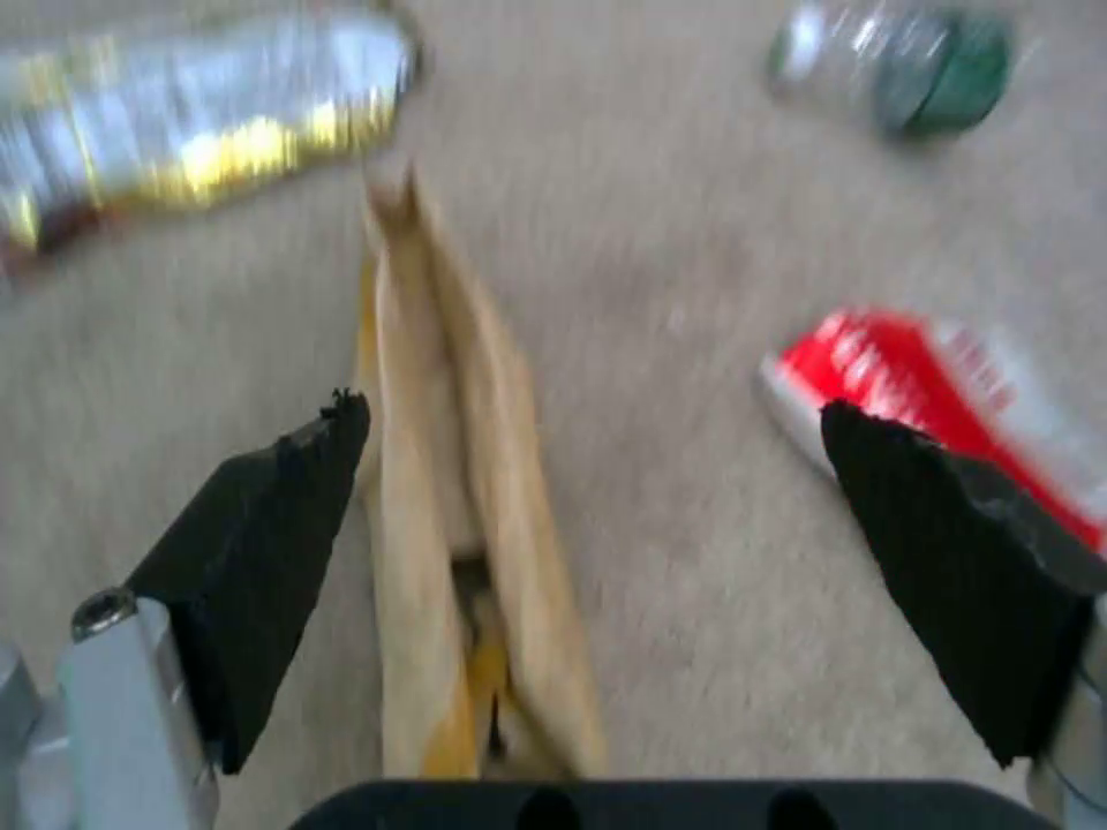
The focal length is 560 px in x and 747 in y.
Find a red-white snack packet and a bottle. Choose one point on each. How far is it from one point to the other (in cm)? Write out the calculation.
Red-white snack packet: pixel (943, 378), depth ≈ 27.0 cm
Bottle: pixel (917, 70), depth ≈ 37.3 cm
Difference in the image plane ≈ 16.8 cm
Depth difference = 37.3 − 27.0 = 10.3 cm
Total distance = √(difference in the image plane² + depth difference²) = √(16.8² + 10.3²) = 19.7 cm
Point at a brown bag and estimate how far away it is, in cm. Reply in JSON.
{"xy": [490, 695], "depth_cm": 16.8}
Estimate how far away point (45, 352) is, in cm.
20.0
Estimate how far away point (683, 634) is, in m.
0.232
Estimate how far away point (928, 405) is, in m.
0.271
